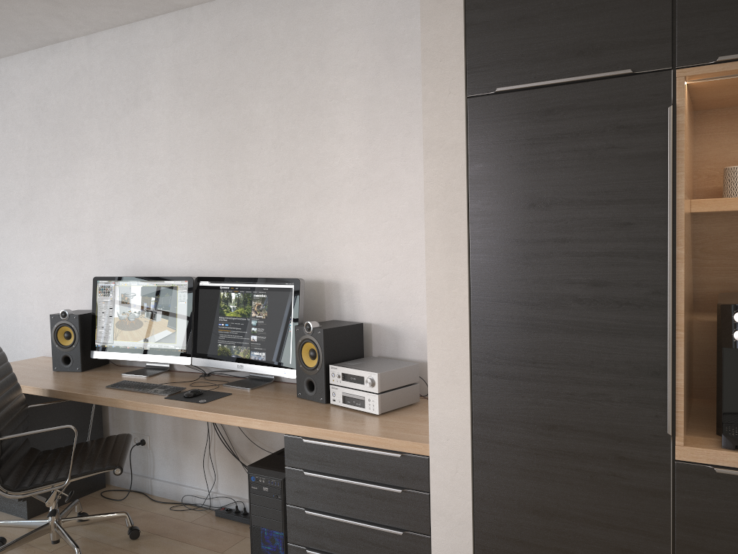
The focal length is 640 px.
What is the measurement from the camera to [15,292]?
428cm

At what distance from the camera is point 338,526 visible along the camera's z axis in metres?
2.40

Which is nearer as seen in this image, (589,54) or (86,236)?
(589,54)

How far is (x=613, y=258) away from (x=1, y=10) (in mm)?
3309

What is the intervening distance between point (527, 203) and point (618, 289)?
37 cm

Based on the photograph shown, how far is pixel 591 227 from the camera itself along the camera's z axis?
1883 mm

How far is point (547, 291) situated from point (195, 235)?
6.96 feet

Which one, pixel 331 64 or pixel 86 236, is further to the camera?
pixel 86 236

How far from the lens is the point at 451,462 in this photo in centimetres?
215

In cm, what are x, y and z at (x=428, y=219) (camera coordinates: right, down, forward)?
(20, -19, 213)

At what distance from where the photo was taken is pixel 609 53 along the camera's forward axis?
6.00 ft

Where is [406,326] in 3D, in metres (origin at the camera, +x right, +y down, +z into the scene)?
(0.17, 0.22, 2.87)

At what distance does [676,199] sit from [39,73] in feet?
12.6

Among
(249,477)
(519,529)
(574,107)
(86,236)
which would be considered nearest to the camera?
(574,107)

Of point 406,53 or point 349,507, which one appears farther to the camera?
point 406,53

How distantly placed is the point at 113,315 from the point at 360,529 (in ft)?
6.51

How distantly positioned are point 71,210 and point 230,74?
4.76 feet

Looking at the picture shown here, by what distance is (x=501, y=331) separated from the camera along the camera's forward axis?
2037 mm

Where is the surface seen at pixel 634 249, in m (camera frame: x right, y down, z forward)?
(0.76, -0.08, 1.83)

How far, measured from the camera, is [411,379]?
268 centimetres

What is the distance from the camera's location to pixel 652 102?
70.2 inches

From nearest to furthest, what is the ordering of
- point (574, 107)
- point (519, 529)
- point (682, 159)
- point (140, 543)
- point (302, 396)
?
point (682, 159)
point (574, 107)
point (519, 529)
point (302, 396)
point (140, 543)

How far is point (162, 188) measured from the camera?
355 cm
